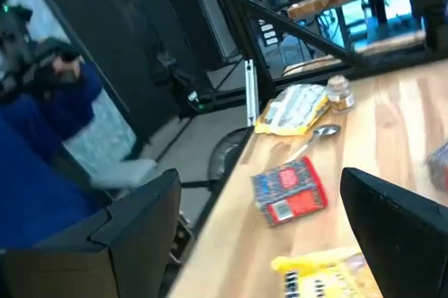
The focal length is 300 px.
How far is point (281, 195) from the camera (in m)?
0.354
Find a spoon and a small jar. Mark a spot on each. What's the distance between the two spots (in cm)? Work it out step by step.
Spoon: at (326, 130), depth ≈ 48.8 cm
Small jar: at (341, 95), depth ≈ 51.4 cm
Offset across the image ≈ 7.0 cm
Depth offset = 51.4 − 48.8 = 2.6 cm
Straight-line distance = √(offset across the image² + depth offset²) = √(7.0² + 2.6²) = 7.5 cm
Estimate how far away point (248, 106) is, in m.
0.646
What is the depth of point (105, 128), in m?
2.562
